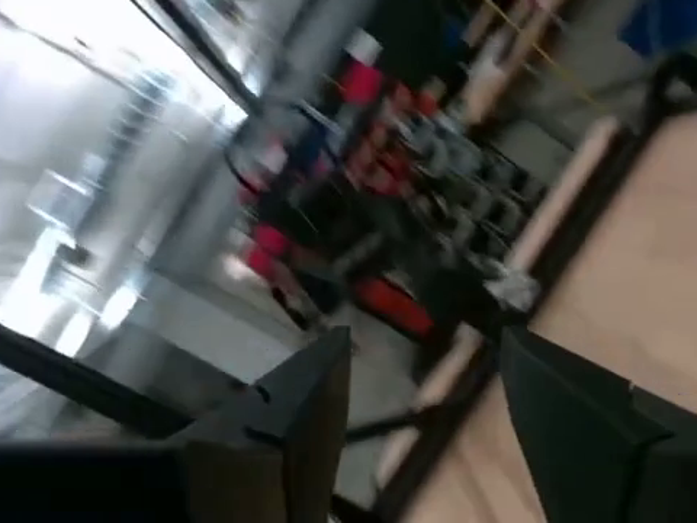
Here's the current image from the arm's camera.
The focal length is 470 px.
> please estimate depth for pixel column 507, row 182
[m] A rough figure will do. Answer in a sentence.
The estimated depth of pixel column 507, row 182 from the camera is 2.3 m.
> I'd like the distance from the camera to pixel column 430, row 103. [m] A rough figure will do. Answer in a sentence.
The camera sees pixel column 430, row 103 at a depth of 2.3 m.
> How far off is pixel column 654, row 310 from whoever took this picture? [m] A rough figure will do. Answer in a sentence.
The range from the camera to pixel column 654, row 310 is 0.5 m.
